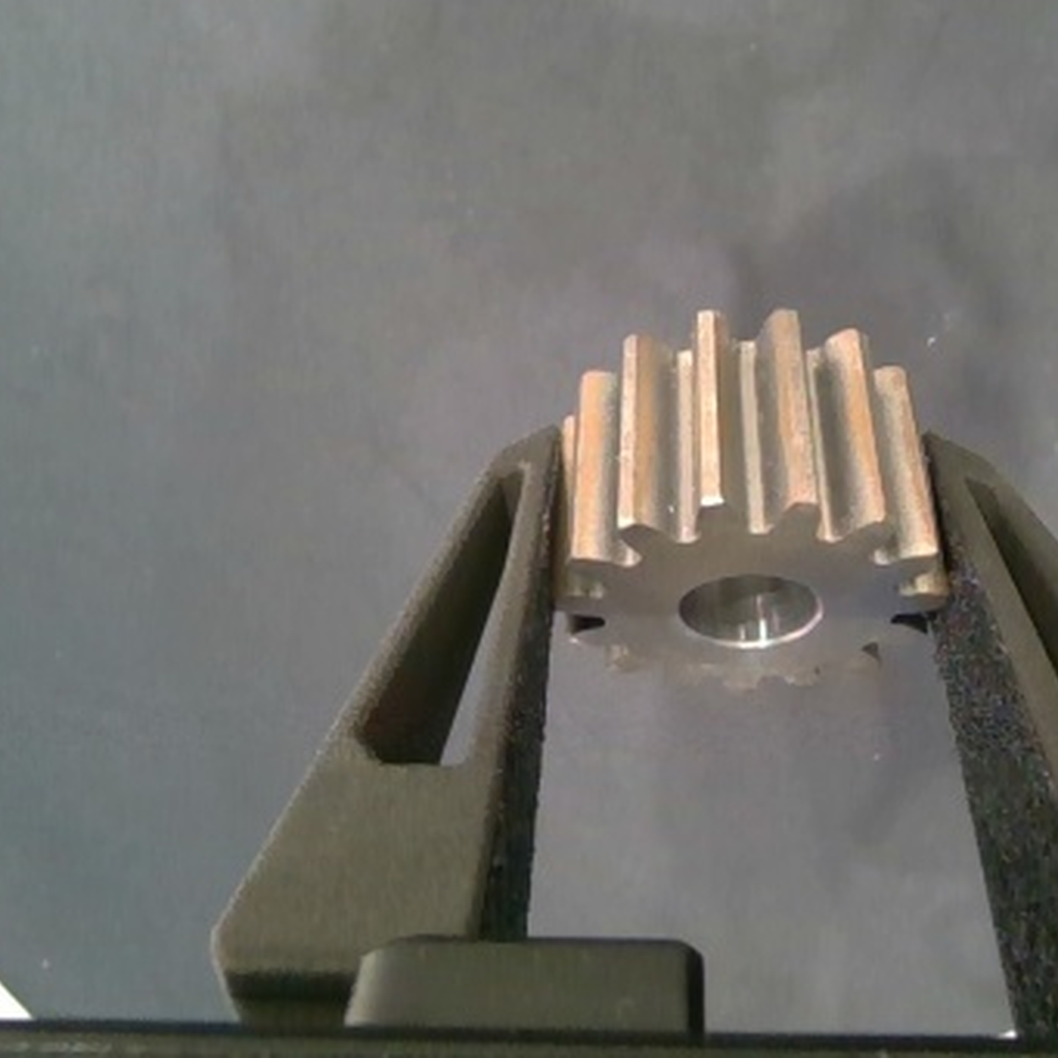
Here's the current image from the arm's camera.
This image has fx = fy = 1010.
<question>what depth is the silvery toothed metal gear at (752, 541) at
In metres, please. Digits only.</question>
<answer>0.103</answer>
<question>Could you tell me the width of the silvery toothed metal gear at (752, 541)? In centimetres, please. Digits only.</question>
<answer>3.9</answer>
